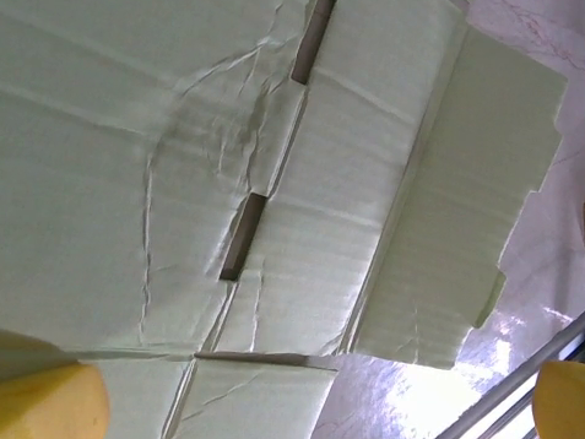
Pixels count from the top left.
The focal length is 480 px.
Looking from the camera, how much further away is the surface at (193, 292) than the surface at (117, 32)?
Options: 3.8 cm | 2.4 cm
2.4 cm
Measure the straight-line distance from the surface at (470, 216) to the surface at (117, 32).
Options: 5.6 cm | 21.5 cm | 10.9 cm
10.9 cm
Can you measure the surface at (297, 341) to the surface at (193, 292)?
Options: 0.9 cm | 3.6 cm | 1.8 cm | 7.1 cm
3.6 cm
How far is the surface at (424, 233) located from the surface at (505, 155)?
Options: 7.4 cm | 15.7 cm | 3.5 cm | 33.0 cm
3.5 cm
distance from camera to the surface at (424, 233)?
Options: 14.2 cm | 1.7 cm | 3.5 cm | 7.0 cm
14.2 cm
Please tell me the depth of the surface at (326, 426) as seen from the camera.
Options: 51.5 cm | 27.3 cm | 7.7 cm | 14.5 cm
14.5 cm
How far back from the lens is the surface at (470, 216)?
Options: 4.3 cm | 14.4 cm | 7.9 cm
14.4 cm
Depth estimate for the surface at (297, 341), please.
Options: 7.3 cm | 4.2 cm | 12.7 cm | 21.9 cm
12.7 cm
